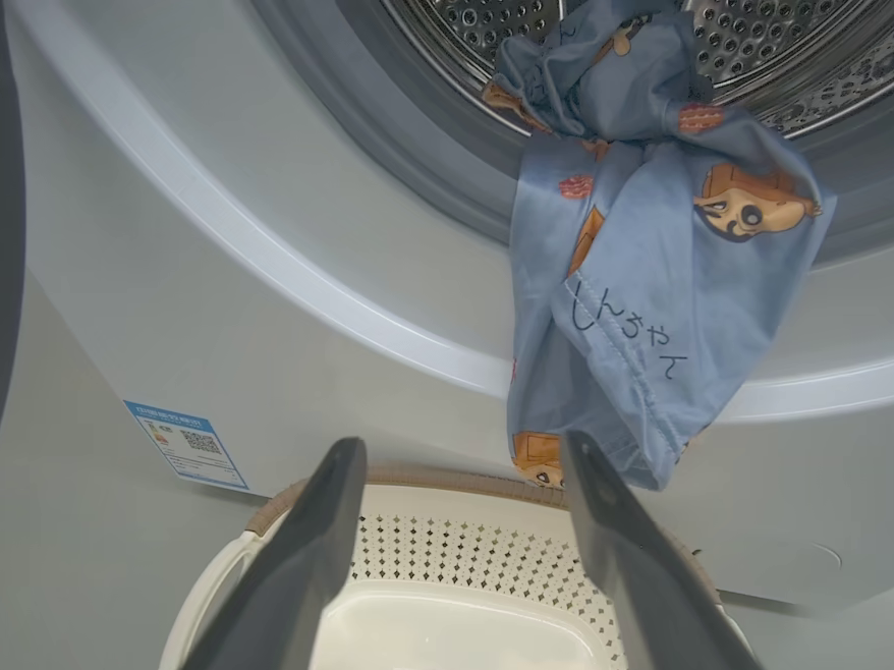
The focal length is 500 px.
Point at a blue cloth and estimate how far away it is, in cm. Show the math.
Location: (645, 295)
Edge pixels: (509, 253), (826, 230)
Size in pixels = √((826 - 509)² + (253 - 230)²) = 318 px
Actual size ≈ 12.7 cm
Depth = focal length × actual size / size in pixels = 500 × 12.7 / 318 = 20.0 cm
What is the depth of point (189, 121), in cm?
21.1
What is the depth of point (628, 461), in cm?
24.5
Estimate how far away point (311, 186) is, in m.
0.22
